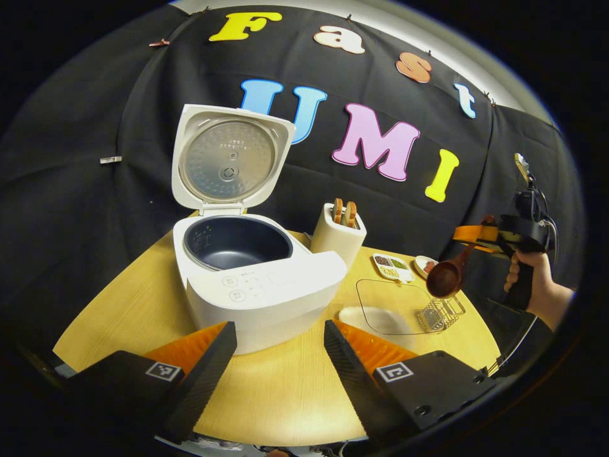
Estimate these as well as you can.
Tell me which of the raised lid @ x=229, y=159 and the open white rice cooker @ x=250, y=279 is more distant from the lens. Answer in a sentence. -> Of the two, the raised lid @ x=229, y=159 and the open white rice cooker @ x=250, y=279, the farther is the raised lid.
Where along the depth axis is the spot at pixel x=176, y=258, counting from the camera in centimetres? Answer in a sentence. -> The picture puts the spot at pixel x=176, y=258 at a depth of 26.5 cm.
Is the spot at pixel x=119, y=252 or is the spot at pixel x=231, y=168 the farther one from the camera? Answer in a sentence. -> Between the spot at pixel x=119, y=252 and the spot at pixel x=231, y=168, the one lying at greater depth is the spot at pixel x=119, y=252.
Does the spot at pixel x=239, y=185 appear deeper in the image than the spot at pixel x=433, y=154? Answer yes or no. -> no
How far into the scene is the spot at pixel x=168, y=153, counting from the camera in centimetres? Answer in a sentence. -> The spot at pixel x=168, y=153 sits 62.6 cm from the camera.
What's the z-distance of the spot at pixel x=432, y=178 from the camera in centimetres? Answer in a sentence. -> From the viewpoint of this photo, the spot at pixel x=432, y=178 is 77.7 cm away.
What's the spatial distance between the raised lid @ x=229, y=159 and the spot at pixel x=239, y=185 in centimetres? Answer in a sentence. -> From the raised lid @ x=229, y=159 to the spot at pixel x=239, y=185 it is 7.7 cm.
what is distance between the spot at pixel x=432, y=178 and the open white rice cooker @ x=250, y=279
(in centimetres) Answer in a sentence. -> Measured point to point, the spot at pixel x=432, y=178 and the open white rice cooker @ x=250, y=279 are 92.8 cm apart.
